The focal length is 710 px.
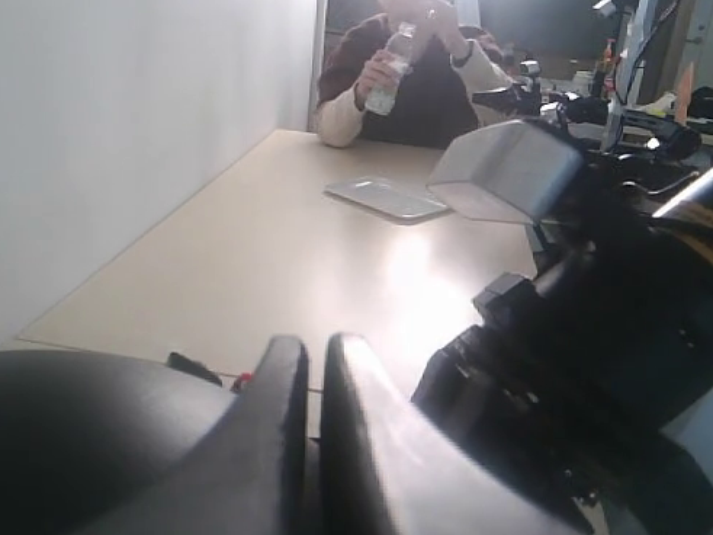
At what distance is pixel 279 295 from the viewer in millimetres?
1065

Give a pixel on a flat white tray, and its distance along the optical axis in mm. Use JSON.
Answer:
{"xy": [389, 198], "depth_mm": 1519}

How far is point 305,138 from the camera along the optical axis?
194.9 centimetres

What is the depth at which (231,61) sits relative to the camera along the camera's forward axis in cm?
149.1

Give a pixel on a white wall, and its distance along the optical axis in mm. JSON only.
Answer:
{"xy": [47, 105], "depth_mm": 844}

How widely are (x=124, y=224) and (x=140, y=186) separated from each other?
71 mm

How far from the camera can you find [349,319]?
3.343 ft

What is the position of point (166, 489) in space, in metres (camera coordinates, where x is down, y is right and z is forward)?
(0.022, -0.019, 0.071)

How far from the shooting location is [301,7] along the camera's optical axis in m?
2.00

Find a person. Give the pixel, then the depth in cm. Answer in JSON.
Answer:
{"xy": [416, 89], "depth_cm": 189.3}

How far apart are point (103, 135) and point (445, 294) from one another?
22.04 inches

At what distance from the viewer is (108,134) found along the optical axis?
1012 millimetres

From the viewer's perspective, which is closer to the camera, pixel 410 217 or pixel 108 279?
pixel 108 279

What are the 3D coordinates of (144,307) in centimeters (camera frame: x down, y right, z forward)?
(5.6, -29.7, 99.3)

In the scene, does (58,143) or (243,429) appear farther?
(58,143)

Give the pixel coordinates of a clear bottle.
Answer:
(392, 64)

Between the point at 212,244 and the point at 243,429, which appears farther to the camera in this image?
the point at 212,244

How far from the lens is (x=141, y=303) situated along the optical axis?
1.01 m

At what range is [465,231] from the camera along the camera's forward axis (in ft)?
4.52

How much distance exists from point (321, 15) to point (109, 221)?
1.42 m

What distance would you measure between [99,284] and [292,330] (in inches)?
12.20
